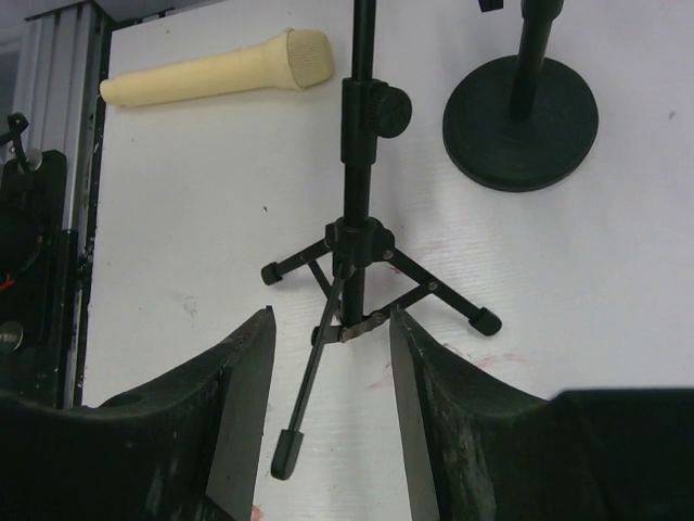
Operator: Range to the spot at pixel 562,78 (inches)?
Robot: 12.8
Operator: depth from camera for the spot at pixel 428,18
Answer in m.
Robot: 0.385
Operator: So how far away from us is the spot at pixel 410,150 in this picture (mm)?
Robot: 356
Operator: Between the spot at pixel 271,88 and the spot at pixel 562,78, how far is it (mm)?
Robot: 251
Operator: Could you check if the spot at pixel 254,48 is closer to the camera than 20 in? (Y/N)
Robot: Y
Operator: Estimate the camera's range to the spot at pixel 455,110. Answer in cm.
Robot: 34.2
